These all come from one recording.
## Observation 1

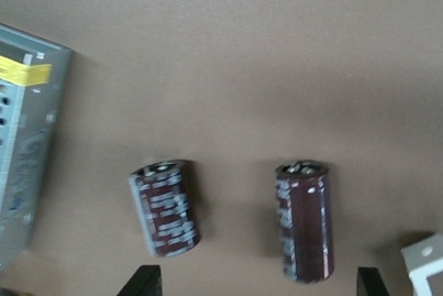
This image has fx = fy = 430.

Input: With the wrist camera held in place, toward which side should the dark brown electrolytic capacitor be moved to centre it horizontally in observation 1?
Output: Left.
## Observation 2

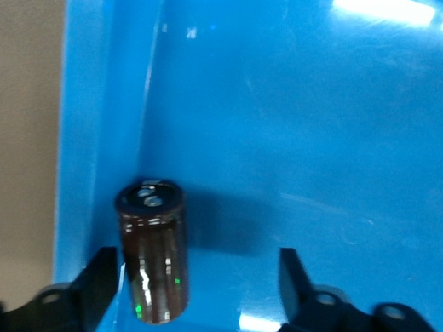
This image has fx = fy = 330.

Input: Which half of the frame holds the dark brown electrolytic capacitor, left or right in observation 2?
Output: Left.
